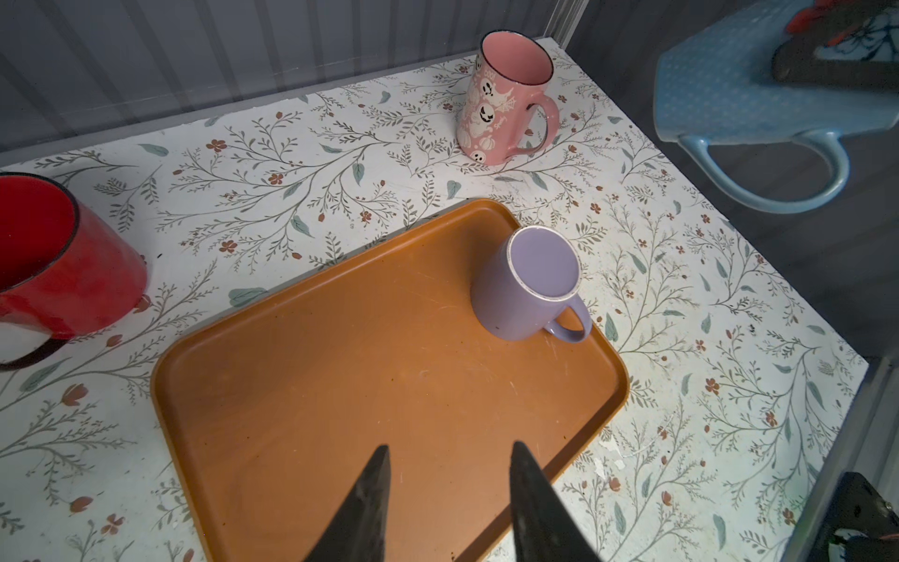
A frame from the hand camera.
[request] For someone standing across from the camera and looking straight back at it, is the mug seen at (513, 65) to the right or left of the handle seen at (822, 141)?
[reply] right
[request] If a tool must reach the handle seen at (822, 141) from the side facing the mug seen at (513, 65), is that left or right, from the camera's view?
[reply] left
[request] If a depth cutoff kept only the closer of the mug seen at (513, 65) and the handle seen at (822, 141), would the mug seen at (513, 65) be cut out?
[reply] yes
